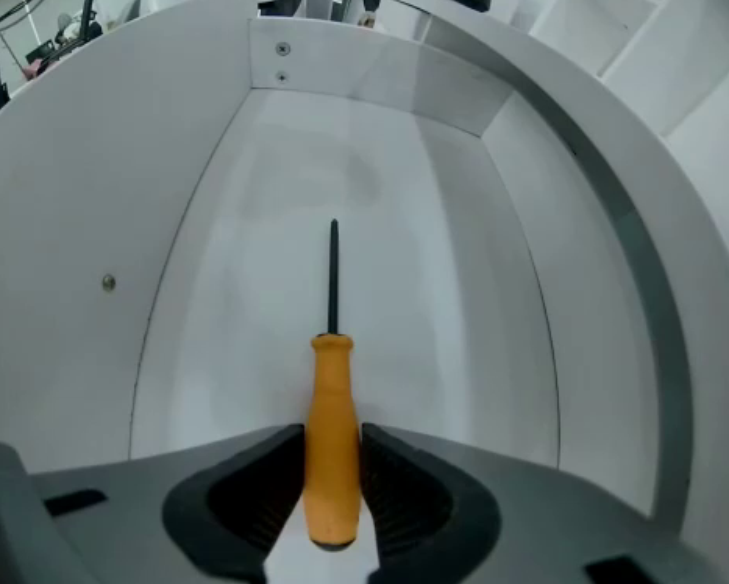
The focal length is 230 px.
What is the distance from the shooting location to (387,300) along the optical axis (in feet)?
0.455

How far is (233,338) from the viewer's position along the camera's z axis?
0.108m

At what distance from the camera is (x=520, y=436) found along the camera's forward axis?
0.129 metres

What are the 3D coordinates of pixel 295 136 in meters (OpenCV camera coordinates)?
(-0.055, -0.134, 0.178)

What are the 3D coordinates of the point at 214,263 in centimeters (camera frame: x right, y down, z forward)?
(-8.6, -1.8, 12.0)

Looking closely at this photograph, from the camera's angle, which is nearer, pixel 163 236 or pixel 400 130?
pixel 163 236

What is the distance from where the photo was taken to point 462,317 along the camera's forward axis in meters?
0.148

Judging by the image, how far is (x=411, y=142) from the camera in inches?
8.34

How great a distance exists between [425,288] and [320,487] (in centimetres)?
12.5

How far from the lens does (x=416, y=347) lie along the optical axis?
0.434 ft

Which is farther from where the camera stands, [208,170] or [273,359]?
[208,170]

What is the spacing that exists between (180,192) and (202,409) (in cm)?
13.1

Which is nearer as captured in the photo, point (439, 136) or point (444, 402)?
point (444, 402)

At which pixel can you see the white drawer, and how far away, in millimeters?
(459, 306), 151 millimeters

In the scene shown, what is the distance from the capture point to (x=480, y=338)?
0.481 ft

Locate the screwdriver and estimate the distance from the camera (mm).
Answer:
[331, 383], 100 mm

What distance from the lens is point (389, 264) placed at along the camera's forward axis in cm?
14.8

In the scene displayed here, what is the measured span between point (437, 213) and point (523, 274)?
3.48 inches

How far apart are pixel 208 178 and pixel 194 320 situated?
10.8 cm
